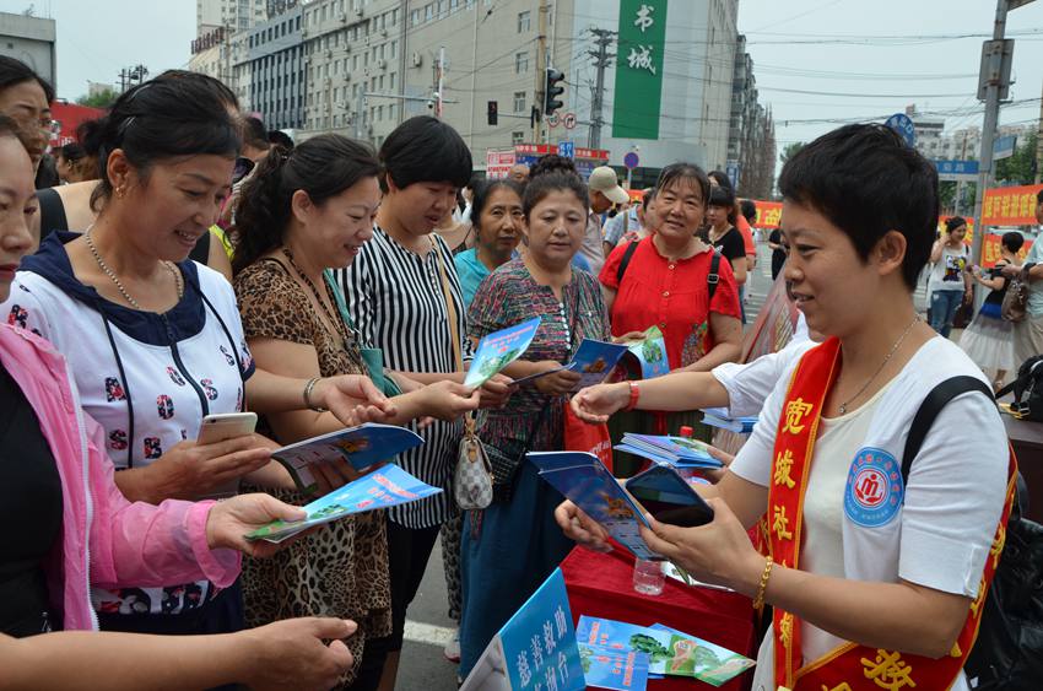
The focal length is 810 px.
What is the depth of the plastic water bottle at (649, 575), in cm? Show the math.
Endpoints: (649, 560), (649, 595)
Actual span ≈ 10.4 cm
Apparent span = 595 - 560 = 35 px
Depth = focal length · actual span / apparent span = 810 · 10.4 / 35 = 240.7 cm
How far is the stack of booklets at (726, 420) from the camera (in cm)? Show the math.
Endpoints: (702, 411), (754, 424)
Actual span ≈ 18.7 cm
Apparent span = √((754 - 702)² + (424 - 411)²) = 54 px
Depth = focal length · actual span / apparent span = 810 · 18.7 / 54 = 280.5 cm
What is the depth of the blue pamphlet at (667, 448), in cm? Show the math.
Endpoints: (613, 447), (717, 458)
Actual span ≈ 30.0 cm
Apparent span = √((717 - 613)² + (458 - 447)²) = 105 px
Depth = focal length · actual span / apparent span = 810 · 30.0 / 105 = 231.4 cm
